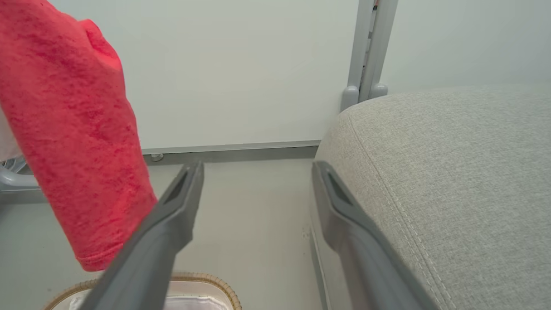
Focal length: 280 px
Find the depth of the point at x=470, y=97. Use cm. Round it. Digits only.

38

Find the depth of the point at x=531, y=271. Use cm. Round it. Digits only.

19

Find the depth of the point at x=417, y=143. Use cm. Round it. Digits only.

32

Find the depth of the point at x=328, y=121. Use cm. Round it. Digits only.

78

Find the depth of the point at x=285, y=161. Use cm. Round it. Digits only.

84

